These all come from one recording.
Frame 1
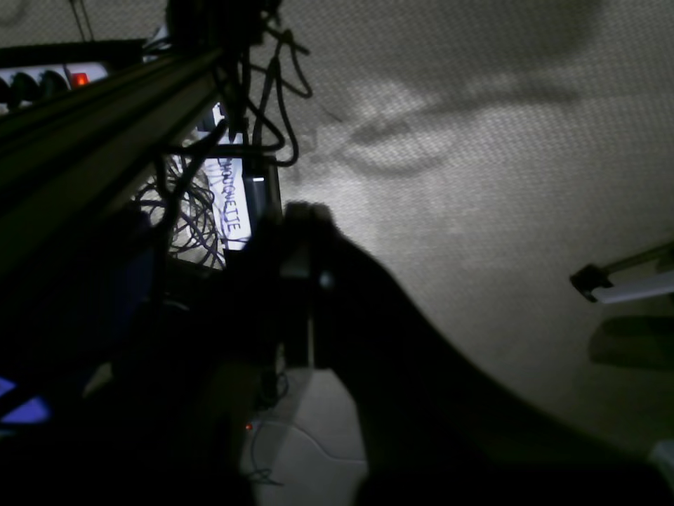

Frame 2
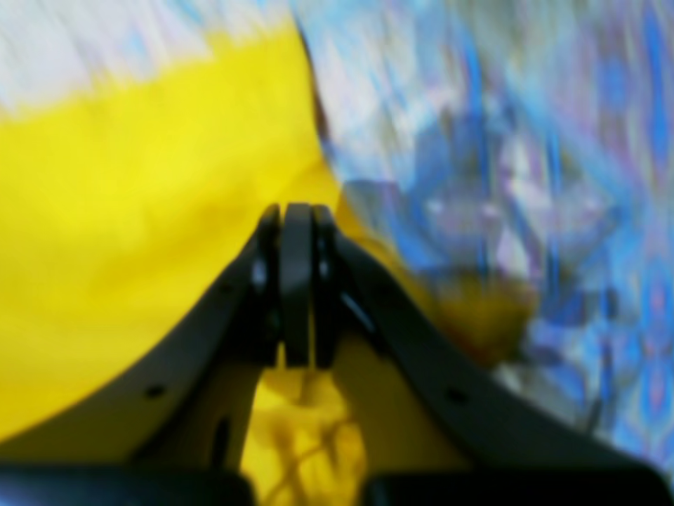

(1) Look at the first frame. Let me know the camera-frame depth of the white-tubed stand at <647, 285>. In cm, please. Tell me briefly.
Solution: About 80.6 cm from the camera.
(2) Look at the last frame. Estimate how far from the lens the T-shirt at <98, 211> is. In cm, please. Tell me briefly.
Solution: The camera is 18.4 cm from the T-shirt at <98, 211>.
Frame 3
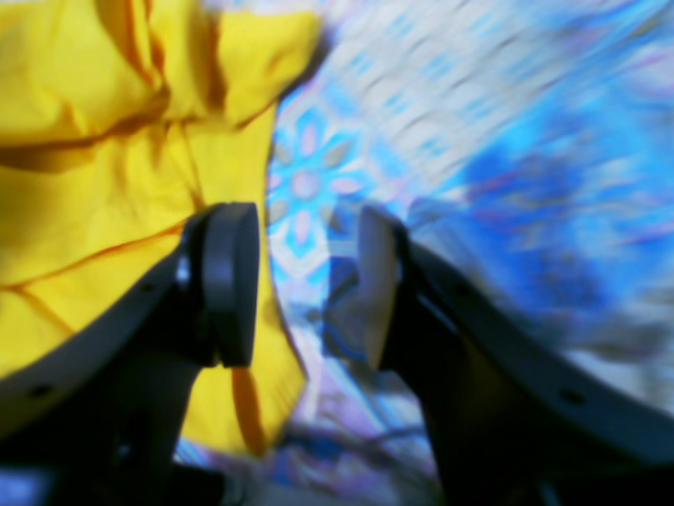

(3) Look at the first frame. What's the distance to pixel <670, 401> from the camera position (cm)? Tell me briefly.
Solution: It's about 106.7 cm away.
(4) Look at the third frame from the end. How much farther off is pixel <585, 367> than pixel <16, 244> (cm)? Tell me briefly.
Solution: 83.9 cm.
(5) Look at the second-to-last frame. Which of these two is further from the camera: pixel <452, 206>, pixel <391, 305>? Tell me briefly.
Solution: pixel <452, 206>
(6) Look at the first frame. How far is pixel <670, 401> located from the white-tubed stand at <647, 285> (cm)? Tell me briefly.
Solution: It comes to 48.8 cm.
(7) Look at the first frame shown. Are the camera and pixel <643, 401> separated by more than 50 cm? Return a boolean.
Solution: true
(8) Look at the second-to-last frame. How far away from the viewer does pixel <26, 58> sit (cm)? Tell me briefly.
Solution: 18.2 cm, roughly.
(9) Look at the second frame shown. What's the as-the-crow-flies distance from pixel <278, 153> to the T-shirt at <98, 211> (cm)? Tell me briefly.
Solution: It's about 9.6 cm.
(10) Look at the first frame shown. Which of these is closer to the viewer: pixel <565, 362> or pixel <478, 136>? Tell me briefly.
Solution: The nearer one is pixel <478, 136>.
